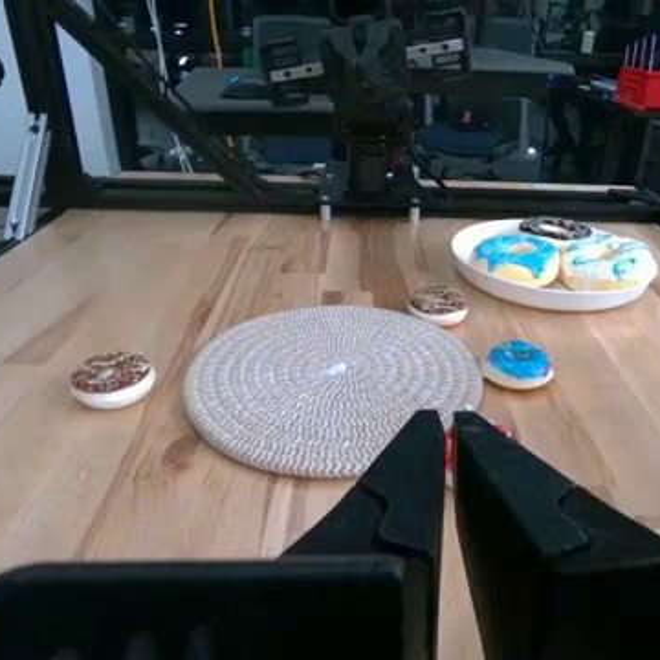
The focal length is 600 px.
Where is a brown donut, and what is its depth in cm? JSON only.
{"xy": [110, 373], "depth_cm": 37.2}
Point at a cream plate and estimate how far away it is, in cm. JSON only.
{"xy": [561, 299], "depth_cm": 50.4}
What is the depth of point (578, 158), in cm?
308.6
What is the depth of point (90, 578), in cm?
3.4
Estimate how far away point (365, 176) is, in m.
0.708
